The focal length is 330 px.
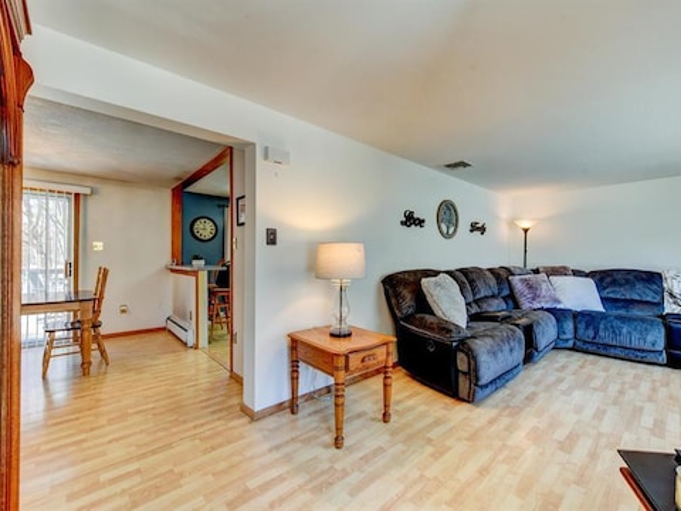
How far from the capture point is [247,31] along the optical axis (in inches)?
62.3

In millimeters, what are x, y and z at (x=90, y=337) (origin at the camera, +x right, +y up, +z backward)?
(-2408, -788, -3326)

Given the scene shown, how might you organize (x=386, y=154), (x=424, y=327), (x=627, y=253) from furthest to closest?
(x=627, y=253) > (x=386, y=154) > (x=424, y=327)

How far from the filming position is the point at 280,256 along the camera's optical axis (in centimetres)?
250

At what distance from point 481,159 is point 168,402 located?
3.72m

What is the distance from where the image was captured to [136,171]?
4225mm

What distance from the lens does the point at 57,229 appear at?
14.5 feet

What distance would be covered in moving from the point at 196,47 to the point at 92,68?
1.75 ft

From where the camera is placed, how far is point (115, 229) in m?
4.86

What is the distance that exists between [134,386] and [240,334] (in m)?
1.01

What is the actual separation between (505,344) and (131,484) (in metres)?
2.67

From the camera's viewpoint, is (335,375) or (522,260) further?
(522,260)

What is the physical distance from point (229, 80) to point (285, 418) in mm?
2276

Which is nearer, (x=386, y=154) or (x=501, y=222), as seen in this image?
(x=386, y=154)

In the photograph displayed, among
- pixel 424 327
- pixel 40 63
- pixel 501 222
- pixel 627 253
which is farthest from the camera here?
pixel 501 222

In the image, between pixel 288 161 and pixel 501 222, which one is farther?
pixel 501 222

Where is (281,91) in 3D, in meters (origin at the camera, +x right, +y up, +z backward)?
(-0.37, 1.06, -2.13)

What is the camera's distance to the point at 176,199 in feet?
17.1

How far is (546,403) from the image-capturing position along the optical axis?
2.46 m

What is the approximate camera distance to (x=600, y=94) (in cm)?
202

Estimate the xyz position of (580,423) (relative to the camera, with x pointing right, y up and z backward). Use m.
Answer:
(1.68, -1.17, -2.15)

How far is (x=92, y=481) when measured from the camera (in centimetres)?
175

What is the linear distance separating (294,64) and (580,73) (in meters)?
1.64
